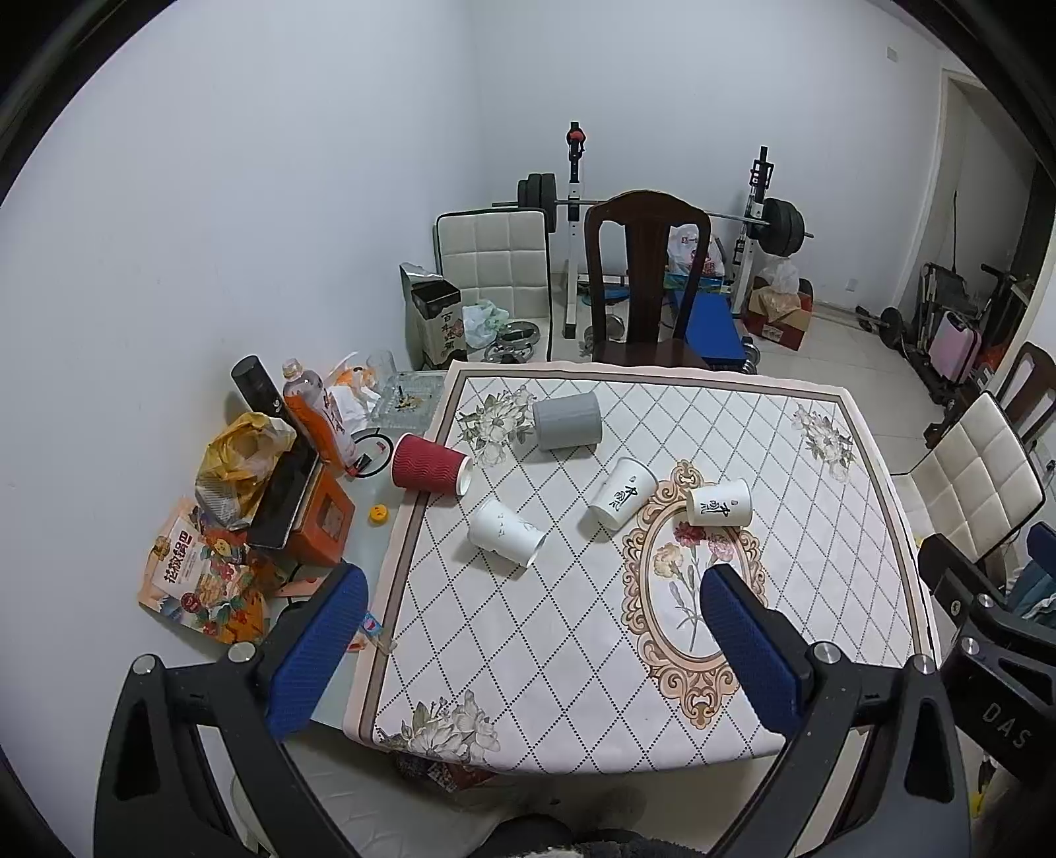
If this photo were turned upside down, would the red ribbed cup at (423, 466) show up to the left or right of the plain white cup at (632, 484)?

right

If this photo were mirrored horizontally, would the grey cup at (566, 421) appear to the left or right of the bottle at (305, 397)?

left

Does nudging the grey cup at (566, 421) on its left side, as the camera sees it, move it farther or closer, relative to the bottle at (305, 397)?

farther

